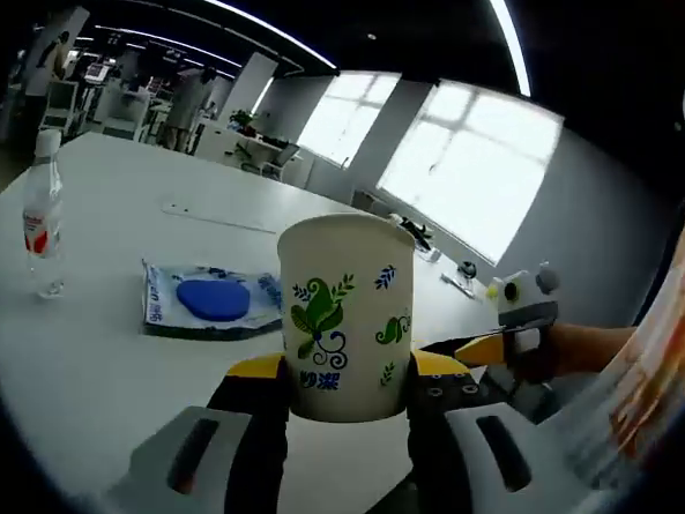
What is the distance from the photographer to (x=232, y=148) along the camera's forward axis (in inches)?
112.54

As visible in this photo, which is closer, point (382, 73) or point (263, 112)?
point (382, 73)

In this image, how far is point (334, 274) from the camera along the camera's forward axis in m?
0.090

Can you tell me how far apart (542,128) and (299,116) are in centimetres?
451.7

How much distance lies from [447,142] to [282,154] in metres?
2.187

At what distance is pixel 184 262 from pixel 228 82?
6348 mm

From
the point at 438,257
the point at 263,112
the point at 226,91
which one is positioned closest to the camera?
the point at 438,257

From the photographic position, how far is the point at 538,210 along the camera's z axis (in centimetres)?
168.7

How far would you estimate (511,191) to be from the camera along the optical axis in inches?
75.60

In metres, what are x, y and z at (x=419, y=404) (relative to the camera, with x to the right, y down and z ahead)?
(0.025, 0.049, 0.067)

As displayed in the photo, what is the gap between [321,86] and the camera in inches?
167.12

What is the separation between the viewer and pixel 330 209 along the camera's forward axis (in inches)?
46.38

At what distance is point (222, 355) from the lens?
0.774 feet

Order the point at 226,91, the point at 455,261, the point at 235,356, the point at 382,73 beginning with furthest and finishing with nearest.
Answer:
the point at 226,91, the point at 382,73, the point at 455,261, the point at 235,356

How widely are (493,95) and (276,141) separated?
10.227ft

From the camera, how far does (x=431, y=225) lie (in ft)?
8.215

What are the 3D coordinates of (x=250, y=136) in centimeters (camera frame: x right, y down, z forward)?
(-134.3, -171.1, 302.3)

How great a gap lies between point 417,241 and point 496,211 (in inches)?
44.20

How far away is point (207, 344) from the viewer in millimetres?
235

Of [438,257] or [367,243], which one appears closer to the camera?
[367,243]

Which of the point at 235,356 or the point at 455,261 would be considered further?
the point at 455,261

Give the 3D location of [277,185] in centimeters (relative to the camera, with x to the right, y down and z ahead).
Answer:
(-30.4, -33.3, 107.9)

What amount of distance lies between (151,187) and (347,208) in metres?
1.108
